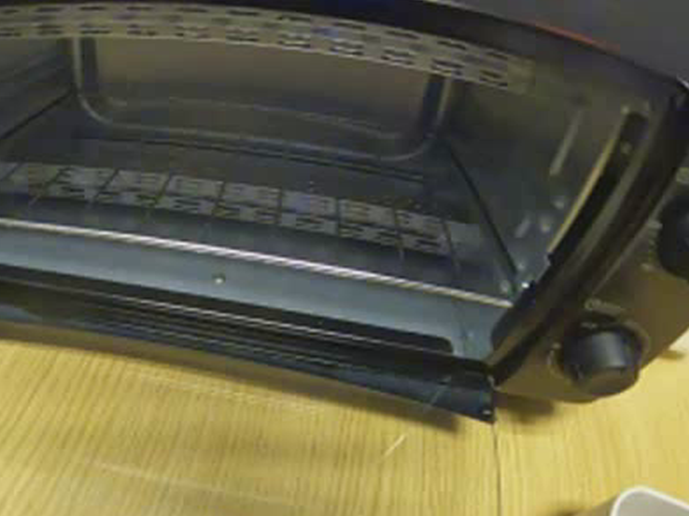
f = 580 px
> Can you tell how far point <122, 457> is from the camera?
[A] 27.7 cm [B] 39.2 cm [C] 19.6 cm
C
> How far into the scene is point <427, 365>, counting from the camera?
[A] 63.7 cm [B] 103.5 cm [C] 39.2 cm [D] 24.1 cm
D
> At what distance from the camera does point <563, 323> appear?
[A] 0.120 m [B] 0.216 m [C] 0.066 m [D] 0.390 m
B
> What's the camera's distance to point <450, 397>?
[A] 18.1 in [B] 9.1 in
B
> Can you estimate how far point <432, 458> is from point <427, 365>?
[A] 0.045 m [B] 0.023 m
A
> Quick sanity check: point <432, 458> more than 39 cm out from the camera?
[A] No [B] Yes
A
